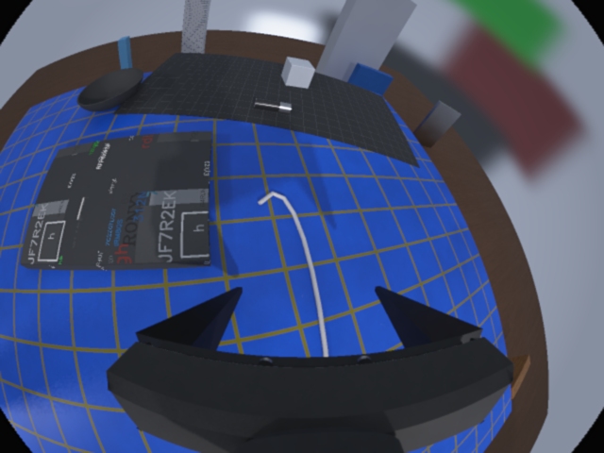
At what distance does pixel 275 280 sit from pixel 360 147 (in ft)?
0.745

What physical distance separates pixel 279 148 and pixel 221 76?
0.654 feet

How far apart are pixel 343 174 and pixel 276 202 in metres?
0.096

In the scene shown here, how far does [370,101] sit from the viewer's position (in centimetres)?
39.9

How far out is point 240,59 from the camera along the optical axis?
0.340 m

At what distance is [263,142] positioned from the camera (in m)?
0.241

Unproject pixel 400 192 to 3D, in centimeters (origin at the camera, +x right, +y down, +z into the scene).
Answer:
(13.5, -4.6, 27.7)

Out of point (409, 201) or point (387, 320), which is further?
point (409, 201)

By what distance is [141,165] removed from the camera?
0.537 ft

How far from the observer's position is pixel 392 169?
0.297 metres

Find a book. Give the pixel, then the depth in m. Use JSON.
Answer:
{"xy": [124, 206], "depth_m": 0.142}

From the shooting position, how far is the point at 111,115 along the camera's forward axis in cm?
19.3

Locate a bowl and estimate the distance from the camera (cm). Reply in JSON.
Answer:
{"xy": [109, 90], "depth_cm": 20.4}

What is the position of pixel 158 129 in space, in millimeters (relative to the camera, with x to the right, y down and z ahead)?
(-173, -116, 205)

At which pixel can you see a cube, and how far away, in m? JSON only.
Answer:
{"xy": [297, 73], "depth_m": 0.306}

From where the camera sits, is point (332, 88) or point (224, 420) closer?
point (224, 420)

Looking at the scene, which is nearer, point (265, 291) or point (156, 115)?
point (265, 291)

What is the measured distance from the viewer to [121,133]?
0.187 m

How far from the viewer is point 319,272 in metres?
0.188

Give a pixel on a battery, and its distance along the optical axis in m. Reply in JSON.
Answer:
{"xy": [273, 106], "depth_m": 0.265}

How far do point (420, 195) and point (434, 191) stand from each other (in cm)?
5.0
